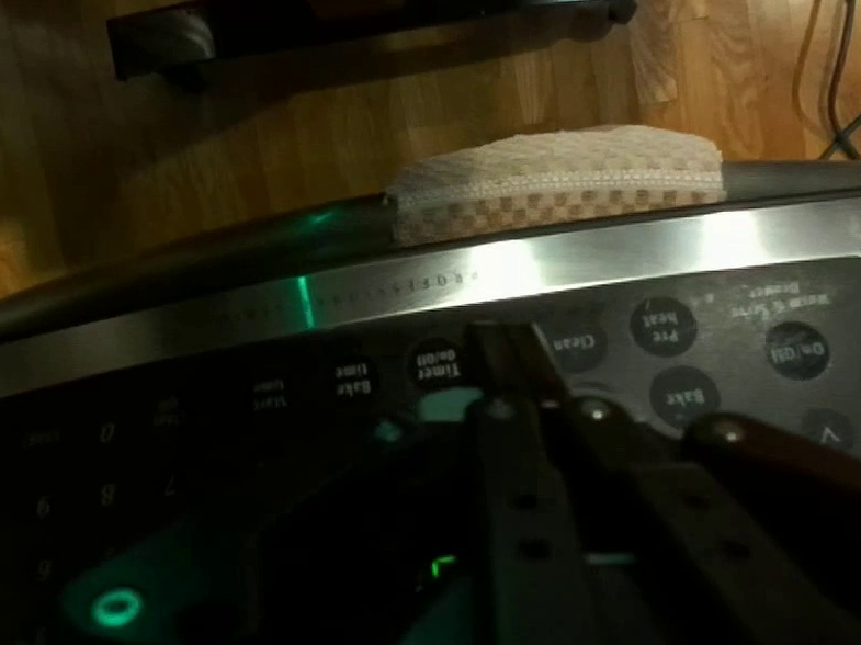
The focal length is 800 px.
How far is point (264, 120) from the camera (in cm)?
110.9
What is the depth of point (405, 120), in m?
1.095
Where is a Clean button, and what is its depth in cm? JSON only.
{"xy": [574, 346], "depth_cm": 23.6}
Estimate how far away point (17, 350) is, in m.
0.263
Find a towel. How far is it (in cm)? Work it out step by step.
Location: (563, 183)
Endpoints: (390, 201), (721, 153)
Apparent size = √((721 − 390)² + (201 − 153)²) = 334 px
Physical size ≈ 15.8 cm
Depth = focal length × physical size / apparent size = 800 × 15.8 / 334 = 37.8 cm
